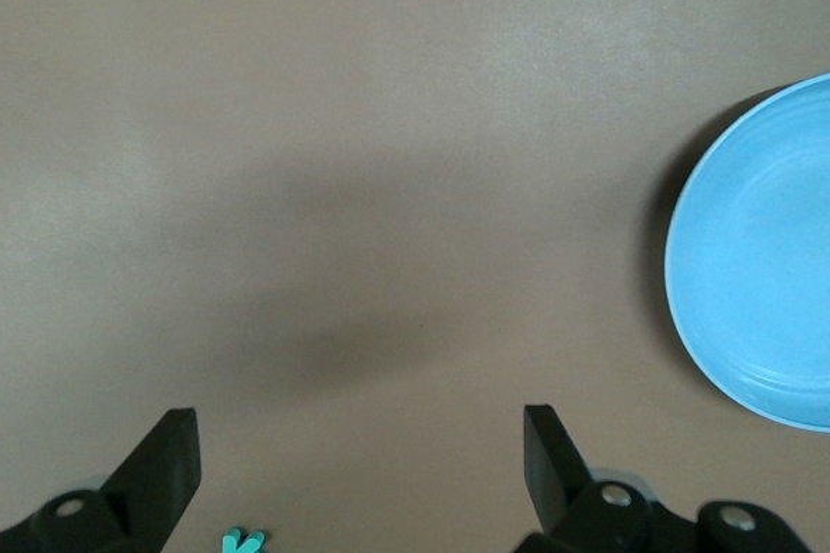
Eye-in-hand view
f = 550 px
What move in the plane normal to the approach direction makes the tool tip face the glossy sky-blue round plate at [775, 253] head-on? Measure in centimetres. 22.6 cm right, then 1.9 cm up
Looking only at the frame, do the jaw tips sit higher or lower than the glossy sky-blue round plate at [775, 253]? lower
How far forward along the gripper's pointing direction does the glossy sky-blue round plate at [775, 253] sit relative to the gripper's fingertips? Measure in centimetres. about 14.8 cm
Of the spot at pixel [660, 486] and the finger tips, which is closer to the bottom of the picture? the spot at pixel [660, 486]
